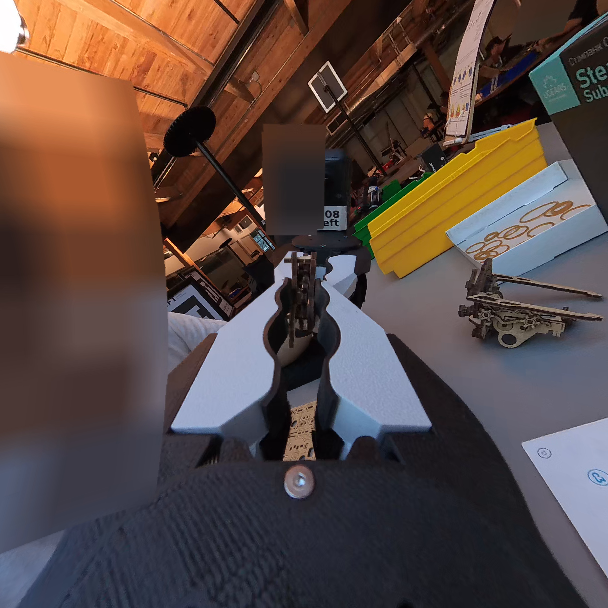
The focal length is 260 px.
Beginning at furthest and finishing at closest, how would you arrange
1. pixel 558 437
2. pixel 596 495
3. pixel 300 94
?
1. pixel 300 94
2. pixel 558 437
3. pixel 596 495

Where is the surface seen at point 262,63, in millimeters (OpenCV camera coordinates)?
(-669, -3921, 4159)

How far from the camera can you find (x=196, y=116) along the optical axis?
163.3 cm

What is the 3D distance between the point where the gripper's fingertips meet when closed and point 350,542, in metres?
0.123

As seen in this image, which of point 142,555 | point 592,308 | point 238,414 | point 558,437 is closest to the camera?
point 142,555

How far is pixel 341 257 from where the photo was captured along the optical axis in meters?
0.239

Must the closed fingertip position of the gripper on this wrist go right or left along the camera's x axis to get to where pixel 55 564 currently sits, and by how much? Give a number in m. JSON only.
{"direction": "left", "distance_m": 0.041}

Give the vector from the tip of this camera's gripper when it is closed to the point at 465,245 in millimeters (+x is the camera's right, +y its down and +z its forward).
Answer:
(275, -85, 278)

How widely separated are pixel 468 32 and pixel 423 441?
1.435m

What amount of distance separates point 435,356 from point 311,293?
0.661ft

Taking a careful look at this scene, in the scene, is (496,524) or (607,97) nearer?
(496,524)

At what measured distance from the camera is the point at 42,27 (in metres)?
2.046

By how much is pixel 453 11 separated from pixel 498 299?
25.388 ft

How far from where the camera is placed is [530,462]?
0.155 m

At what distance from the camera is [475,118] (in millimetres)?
3742

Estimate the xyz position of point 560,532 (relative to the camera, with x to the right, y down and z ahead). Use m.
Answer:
(0.127, 0.113, 0.126)

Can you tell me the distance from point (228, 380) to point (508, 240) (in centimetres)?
43.3

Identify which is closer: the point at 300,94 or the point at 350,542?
the point at 350,542

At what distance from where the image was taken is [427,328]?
1.073ft

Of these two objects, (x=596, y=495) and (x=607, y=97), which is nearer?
(x=596, y=495)

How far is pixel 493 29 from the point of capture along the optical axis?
447.0 centimetres

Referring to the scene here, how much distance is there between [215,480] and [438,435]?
5.1 centimetres

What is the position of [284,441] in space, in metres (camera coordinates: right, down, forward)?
(-0.025, 0.176, 0.327)

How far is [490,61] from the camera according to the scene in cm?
335.8

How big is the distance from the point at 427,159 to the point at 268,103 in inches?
181.04

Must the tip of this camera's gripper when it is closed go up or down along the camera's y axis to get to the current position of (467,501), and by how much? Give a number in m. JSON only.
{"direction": "down", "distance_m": 0.052}

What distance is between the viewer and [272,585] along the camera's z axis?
0.126 feet
